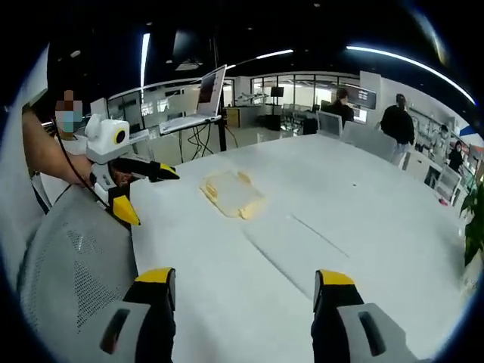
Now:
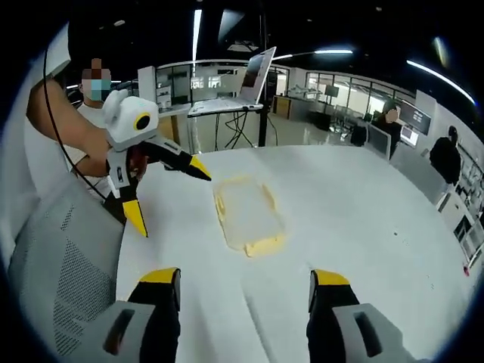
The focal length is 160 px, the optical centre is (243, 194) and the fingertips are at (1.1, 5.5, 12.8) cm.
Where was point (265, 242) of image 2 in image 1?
[252, 205]
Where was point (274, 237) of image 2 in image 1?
[257, 201]
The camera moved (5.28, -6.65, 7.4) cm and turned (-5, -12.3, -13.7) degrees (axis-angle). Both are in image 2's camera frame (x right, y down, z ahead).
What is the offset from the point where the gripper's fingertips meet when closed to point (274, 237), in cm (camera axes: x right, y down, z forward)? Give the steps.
In image 1: (257, 201)
Lens distortion: small
With the camera's turn undone = (257, 201) rotated by (5, 12.3, 13.7) degrees = (292, 195)
Parallax in y = 195 - 237 = -42 px
Pixels from centre = 195 - 194 = 1 px
Depth = (focal length * move down - pixels from centre * move ahead) / parallax = (160 * (-6.65) - 1 * 7.4) / (-42) = (-1064 - 7.4) / (-42) = -1071.4 / (-42) = 25.5 cm
Right of the camera ≈ 5.2 cm
Down from the camera ≈ 7.2 cm
Offset = (right, down, depth) - fingertips = (5.2, 7.2, 25.5) - (1.1, 5.5, 12.8) = (4.1, 1.7, 12.7) cm
Between the fingers? no
